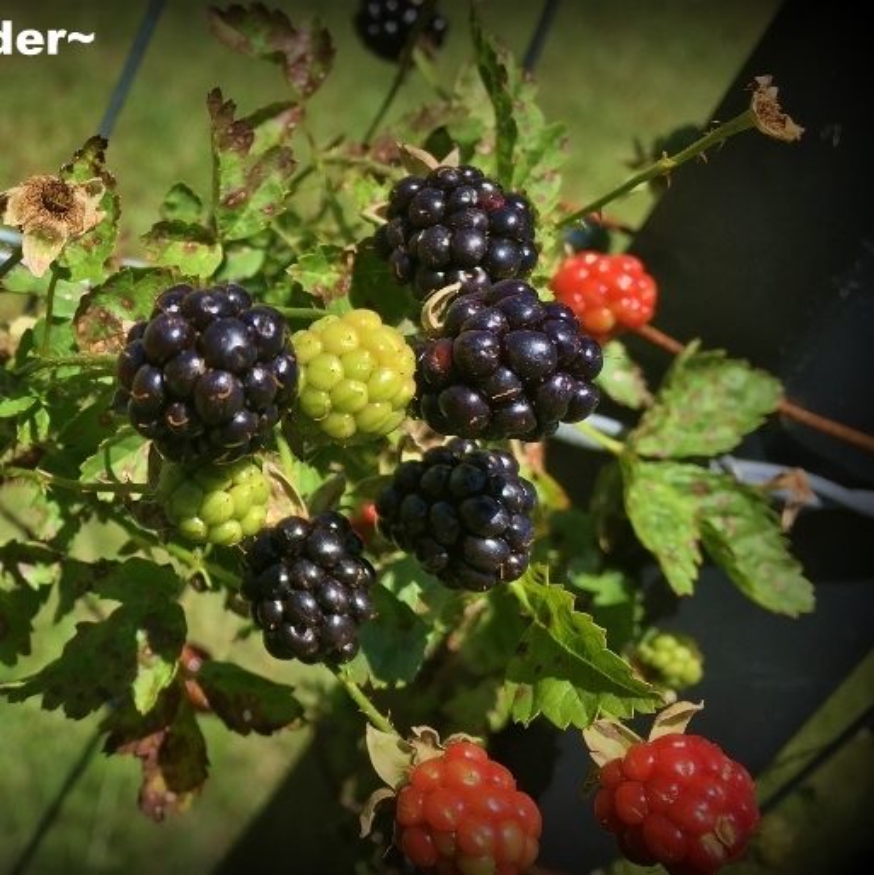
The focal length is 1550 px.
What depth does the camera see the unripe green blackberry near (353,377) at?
7.0 inches
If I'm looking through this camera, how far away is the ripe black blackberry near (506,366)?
6.9 inches
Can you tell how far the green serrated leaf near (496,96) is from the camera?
9.6 inches
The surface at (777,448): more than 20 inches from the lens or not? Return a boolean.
false
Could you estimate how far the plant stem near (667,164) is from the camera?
8.0 inches
